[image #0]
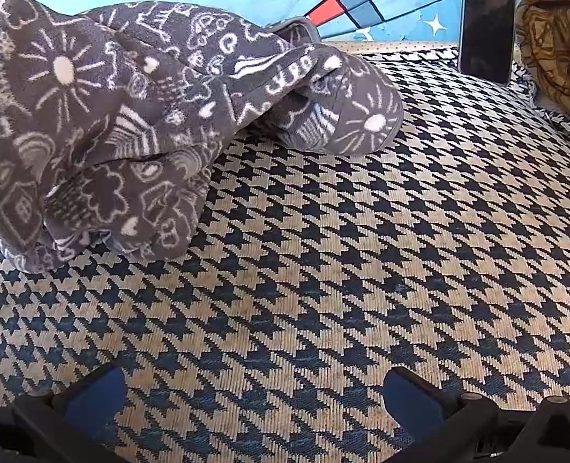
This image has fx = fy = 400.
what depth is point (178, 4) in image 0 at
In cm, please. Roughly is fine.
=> 23 centimeters
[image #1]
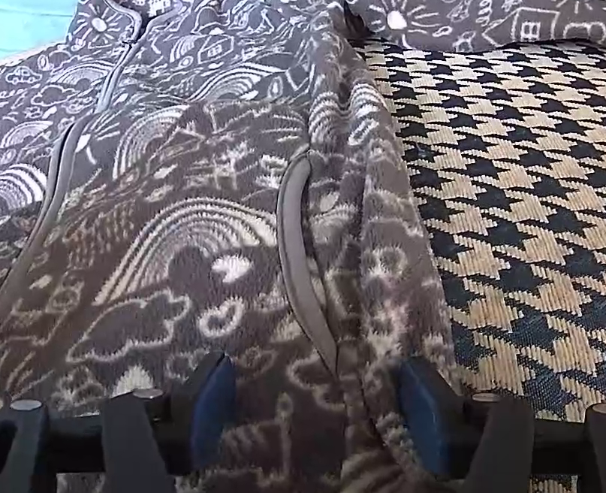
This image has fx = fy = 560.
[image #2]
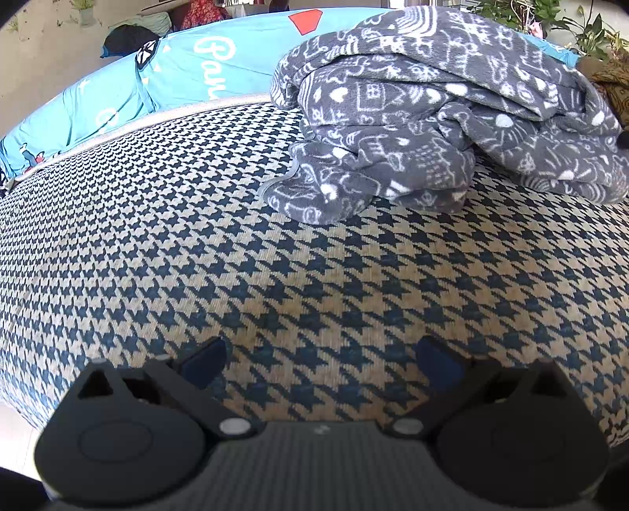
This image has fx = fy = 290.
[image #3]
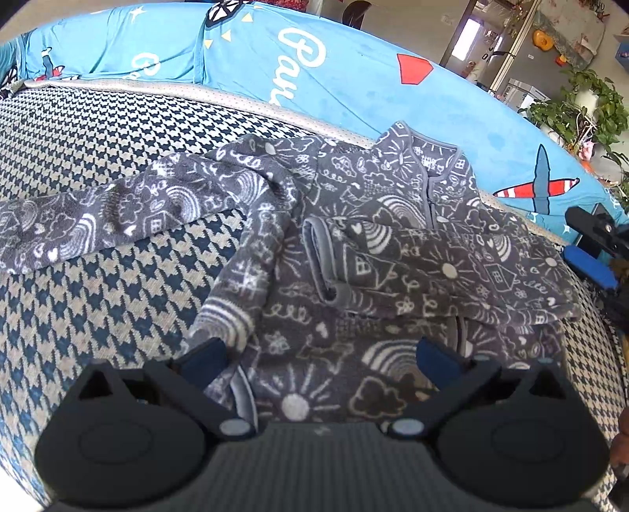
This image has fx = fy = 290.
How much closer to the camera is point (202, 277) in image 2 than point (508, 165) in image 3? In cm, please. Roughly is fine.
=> 20 centimeters
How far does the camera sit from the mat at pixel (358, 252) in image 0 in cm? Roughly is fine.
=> 24 centimeters
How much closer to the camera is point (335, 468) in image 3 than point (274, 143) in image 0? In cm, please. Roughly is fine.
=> 28 centimeters
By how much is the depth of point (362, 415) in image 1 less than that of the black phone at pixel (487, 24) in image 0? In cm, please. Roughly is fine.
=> 28 centimeters
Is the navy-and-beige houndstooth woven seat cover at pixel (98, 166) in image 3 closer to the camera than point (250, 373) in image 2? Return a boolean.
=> false
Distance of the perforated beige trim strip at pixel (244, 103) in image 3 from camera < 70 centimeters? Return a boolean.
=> true
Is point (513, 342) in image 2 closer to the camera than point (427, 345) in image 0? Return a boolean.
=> true
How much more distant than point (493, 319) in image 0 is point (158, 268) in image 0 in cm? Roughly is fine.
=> 5 centimeters
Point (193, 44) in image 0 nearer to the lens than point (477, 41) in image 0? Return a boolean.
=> true
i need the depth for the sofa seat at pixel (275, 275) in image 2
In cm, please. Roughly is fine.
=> 20 centimeters
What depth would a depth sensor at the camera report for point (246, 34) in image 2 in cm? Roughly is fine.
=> 38 centimeters
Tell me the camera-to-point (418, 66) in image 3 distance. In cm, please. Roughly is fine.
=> 35 centimeters
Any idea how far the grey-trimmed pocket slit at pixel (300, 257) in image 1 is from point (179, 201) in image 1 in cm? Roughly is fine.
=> 6 centimeters
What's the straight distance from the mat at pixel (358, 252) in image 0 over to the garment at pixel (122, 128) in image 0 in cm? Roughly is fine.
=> 16 centimeters
